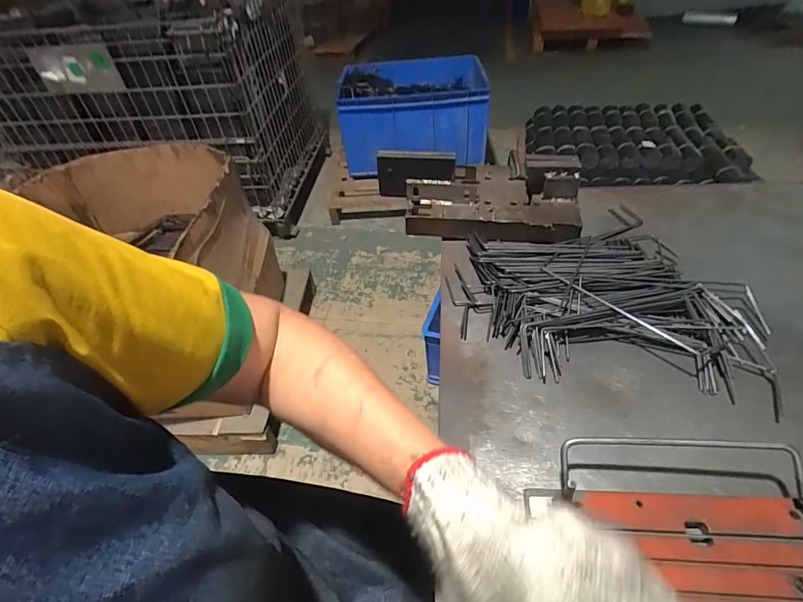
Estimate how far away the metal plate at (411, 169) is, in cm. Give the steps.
Endpoints: (377, 173), (454, 173)
Actual size ≈ 12.0 cm
Size in pixels = 454 - 377 = 77 px
Focal length ≈ 430 px
Distance from the camera = focal length * actual size / size in pixels = 430 * 12.0 / 77 = 67.0 cm
